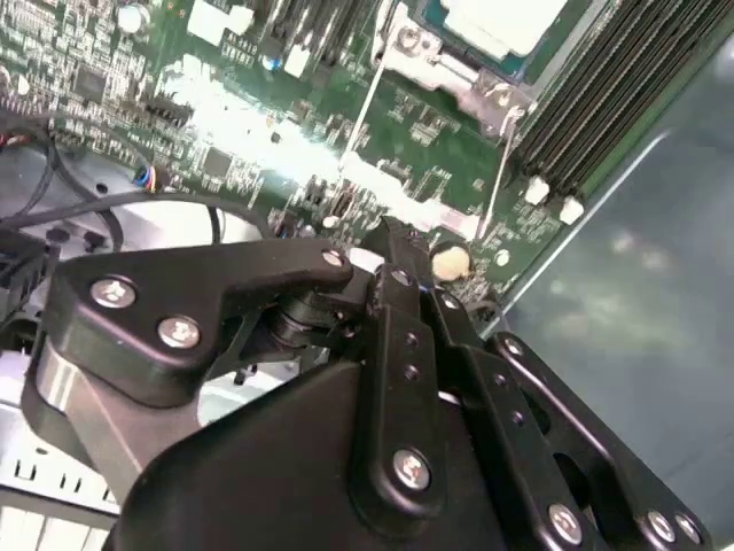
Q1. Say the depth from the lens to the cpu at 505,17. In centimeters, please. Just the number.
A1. 16.9

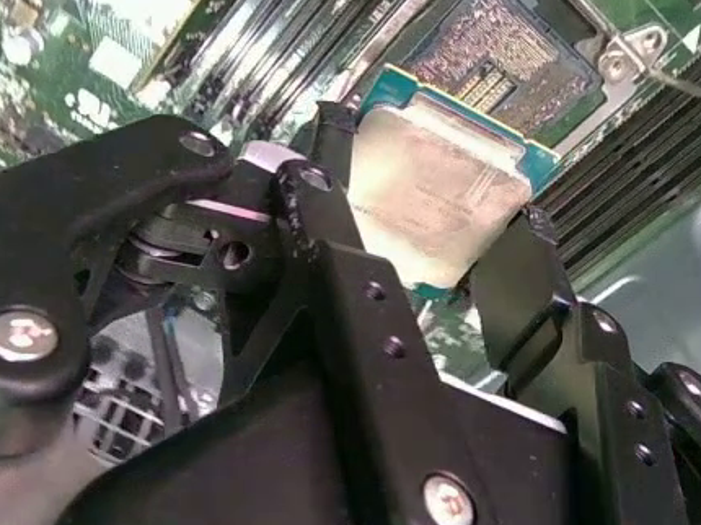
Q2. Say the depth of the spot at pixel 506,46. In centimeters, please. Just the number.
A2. 18.9

